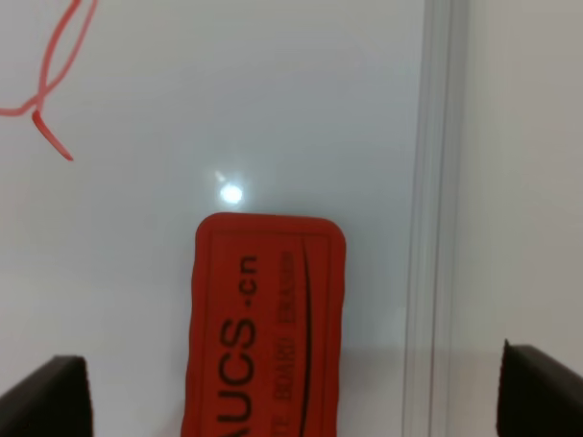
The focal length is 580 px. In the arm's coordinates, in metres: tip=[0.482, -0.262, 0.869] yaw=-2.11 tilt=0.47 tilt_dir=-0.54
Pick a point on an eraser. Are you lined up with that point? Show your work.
Eraser: at (267, 327)
Going straight down, the gripper lands at: (274, 330)
Offset right in the picture ≈ -0.002 m
Offset up in the picture ≈ 0.001 m
Picture right, in the arm's axes = (cos(yaw), sin(yaw)) = (cos(-2.11), sin(-2.11)) = (-0.513, -0.858)
Picture up, in the arm's axes = (-sin(yaw), cos(yaw)) = (0.858, -0.513)
Move = offset right × picture right + offset up × picture up = -0.002 × (-0.513, -0.858) + 0.001 × (0.858, -0.513) = (0.002, 0.001) m
Goal = tip + move = (0.482, -0.262) + (0.002, 0.001) = (0.484, -0.261) m
Distance to move = √(0.002² + 0.001²) = 0.002 m
Lined up (within 0.02 m)? 0.002 < 0.02, so yes
